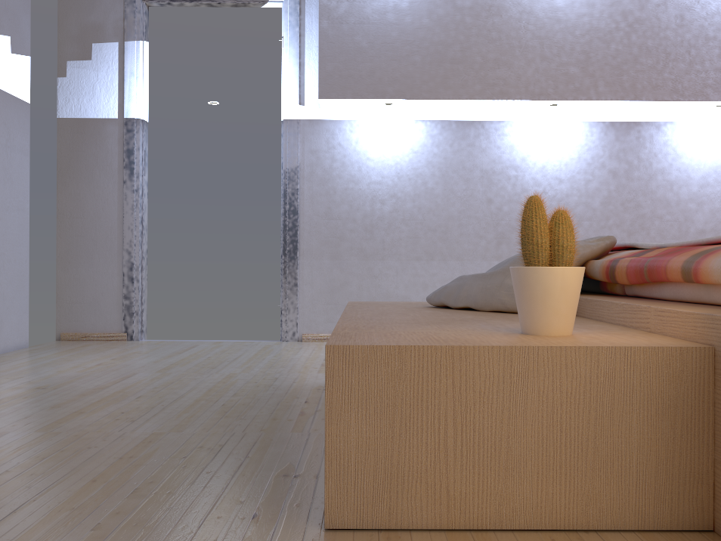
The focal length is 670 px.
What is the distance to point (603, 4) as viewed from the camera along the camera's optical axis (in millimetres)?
3709

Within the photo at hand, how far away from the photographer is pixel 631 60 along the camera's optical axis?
3710 mm

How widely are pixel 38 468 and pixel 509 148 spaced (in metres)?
3.16

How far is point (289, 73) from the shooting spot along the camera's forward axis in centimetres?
394

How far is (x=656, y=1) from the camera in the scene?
371 cm

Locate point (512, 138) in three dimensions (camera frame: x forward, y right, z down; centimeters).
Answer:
(393, 89, -78)

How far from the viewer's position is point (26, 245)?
11.8ft

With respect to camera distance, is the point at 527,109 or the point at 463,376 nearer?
the point at 463,376

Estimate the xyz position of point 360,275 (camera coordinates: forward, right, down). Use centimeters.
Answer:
(394, 0, 3)

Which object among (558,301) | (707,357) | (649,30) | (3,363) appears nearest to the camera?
(707,357)

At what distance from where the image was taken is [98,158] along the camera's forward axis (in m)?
3.96

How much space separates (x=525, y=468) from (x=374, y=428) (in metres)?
0.26

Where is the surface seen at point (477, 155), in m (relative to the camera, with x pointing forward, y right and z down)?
(3.94, 0.69, -0.68)

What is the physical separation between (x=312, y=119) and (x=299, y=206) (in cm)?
52

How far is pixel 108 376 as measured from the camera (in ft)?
8.76

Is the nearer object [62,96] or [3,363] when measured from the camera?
[3,363]

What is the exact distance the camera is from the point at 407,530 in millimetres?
1106

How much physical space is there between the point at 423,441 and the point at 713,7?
365 cm

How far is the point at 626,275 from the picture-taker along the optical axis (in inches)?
66.1

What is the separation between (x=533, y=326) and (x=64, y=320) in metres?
3.39

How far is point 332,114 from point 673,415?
3147mm

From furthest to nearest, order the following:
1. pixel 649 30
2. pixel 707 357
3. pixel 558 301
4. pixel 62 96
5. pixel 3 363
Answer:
1. pixel 62 96
2. pixel 649 30
3. pixel 3 363
4. pixel 558 301
5. pixel 707 357

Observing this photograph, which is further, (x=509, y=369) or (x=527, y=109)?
(x=527, y=109)
